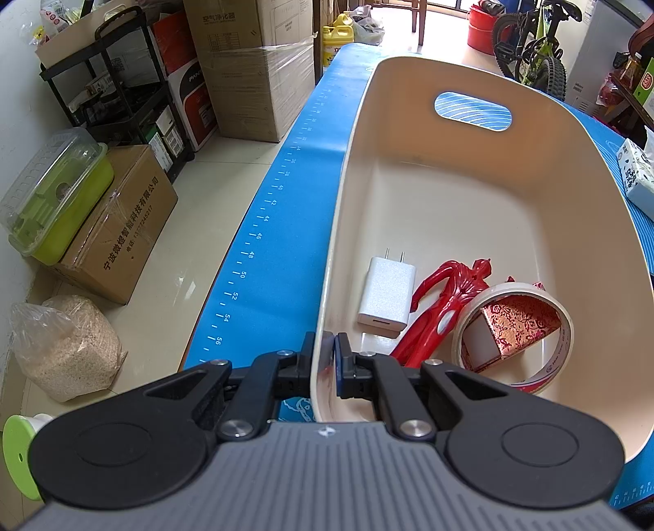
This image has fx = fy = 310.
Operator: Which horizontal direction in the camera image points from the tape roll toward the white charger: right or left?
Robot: Left.
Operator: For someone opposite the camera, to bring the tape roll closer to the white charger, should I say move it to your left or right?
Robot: Right.
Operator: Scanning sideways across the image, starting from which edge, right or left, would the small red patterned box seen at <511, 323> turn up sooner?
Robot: Right.
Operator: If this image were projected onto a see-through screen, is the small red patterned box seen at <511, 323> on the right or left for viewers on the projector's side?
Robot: Right.
